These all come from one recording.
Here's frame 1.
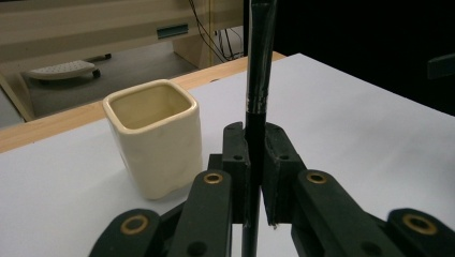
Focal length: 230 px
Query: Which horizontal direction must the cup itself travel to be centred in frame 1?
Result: Right.
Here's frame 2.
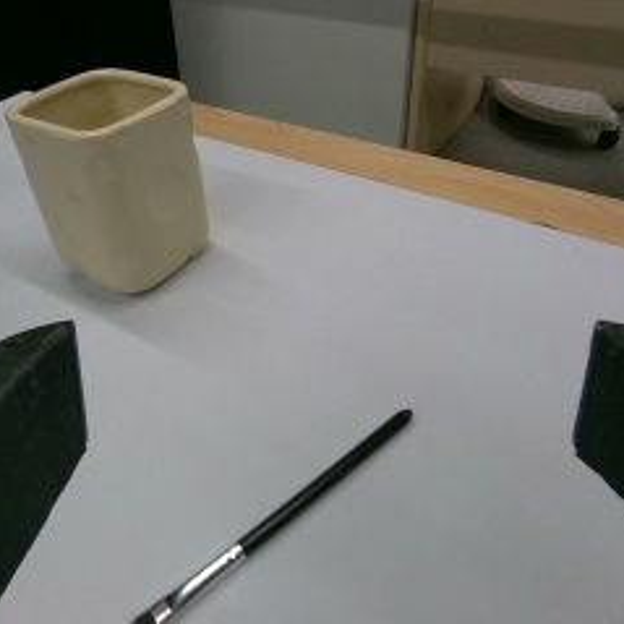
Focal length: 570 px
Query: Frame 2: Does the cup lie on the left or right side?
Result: Left.
